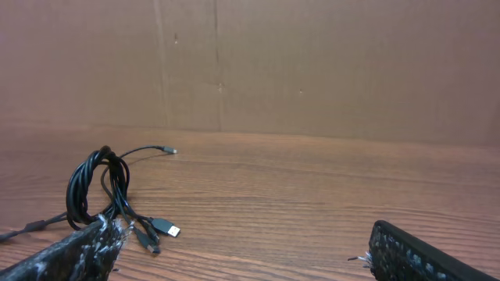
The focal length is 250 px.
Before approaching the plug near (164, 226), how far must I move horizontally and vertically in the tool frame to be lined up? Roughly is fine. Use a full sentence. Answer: To center the plug near (164, 226) on the tool axis, the gripper moves 11 centimeters left and 18 centimeters down.
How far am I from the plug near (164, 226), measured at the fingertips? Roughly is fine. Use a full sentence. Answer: The separation between the fingertips and the plug near (164, 226) measures 28 centimeters.
